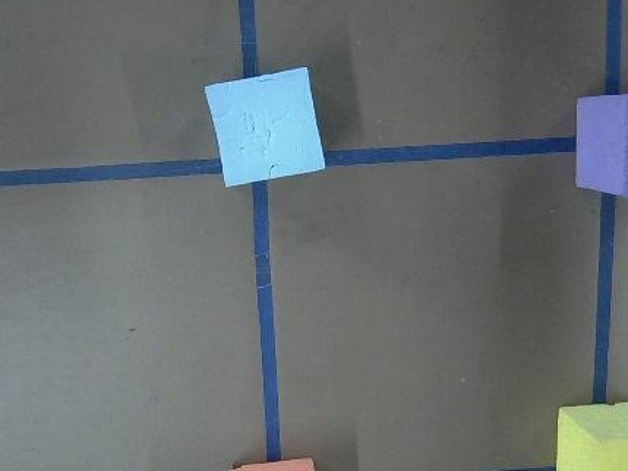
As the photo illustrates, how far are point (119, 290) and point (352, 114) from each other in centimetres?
19.7

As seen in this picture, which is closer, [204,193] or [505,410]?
[204,193]

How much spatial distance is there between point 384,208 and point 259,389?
0.155m

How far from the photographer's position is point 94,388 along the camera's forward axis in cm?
46.7

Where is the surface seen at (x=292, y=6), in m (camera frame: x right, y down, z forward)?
(-0.014, -0.147, 0.437)

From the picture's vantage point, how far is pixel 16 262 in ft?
1.471

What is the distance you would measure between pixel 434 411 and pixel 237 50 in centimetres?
28.6

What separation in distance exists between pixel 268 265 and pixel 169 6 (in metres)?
0.180

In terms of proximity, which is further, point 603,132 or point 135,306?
point 135,306

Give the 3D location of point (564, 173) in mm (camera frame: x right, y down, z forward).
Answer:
(169, -42, 468)

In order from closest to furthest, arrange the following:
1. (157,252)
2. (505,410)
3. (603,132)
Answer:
(603,132), (157,252), (505,410)

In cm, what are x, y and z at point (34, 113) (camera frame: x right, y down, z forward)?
(-18.2, -8.0, 43.4)

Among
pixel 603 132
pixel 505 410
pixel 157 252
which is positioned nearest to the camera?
pixel 603 132

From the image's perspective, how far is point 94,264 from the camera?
0.453 metres

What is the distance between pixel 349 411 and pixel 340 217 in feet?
0.463

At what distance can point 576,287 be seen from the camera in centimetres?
48.2

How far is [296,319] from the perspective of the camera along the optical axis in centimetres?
47.0

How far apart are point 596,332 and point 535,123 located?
15.6cm

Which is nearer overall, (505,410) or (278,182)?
(278,182)

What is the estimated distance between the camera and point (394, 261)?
469mm

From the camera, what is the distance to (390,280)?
471 millimetres

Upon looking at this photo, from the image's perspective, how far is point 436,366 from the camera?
1.587ft

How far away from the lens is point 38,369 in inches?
18.17
